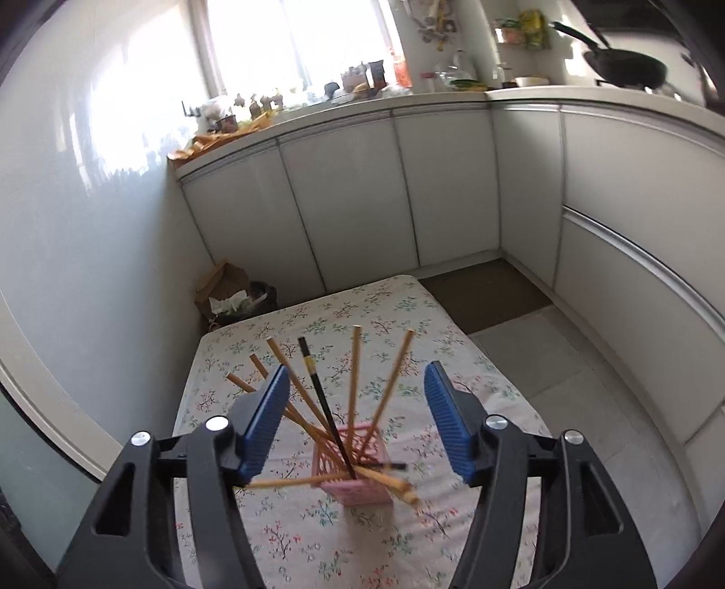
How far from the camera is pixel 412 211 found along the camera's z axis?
3.332 ft

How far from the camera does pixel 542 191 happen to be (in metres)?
0.727

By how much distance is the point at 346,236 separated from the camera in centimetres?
103.7

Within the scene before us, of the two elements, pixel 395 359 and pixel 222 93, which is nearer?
pixel 395 359

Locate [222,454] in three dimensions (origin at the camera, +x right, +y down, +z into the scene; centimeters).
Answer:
(-3.7, 4.3, 6.2)

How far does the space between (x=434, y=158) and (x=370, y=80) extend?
67.8cm

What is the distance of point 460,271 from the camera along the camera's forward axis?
121.2 cm

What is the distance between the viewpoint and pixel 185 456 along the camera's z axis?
0.197 feet

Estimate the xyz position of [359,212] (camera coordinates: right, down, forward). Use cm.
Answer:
(0.7, -32.1, 99.4)

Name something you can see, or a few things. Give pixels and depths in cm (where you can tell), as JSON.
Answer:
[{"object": "black wok", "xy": [625, 68]}, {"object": "pink lattice holder", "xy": [362, 494], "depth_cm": 26.2}, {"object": "paper bag", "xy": [224, 282], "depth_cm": 89.2}, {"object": "table", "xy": [453, 521], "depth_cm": 24.0}]

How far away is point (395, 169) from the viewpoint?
918mm

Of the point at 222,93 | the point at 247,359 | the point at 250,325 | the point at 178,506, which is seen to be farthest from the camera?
the point at 222,93

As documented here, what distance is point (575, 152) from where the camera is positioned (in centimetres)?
50.7

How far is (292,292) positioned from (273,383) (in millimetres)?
1061

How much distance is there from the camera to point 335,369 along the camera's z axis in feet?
1.649

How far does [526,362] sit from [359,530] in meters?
0.717

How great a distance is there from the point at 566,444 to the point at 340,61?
173.8 cm

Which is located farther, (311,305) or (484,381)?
(311,305)
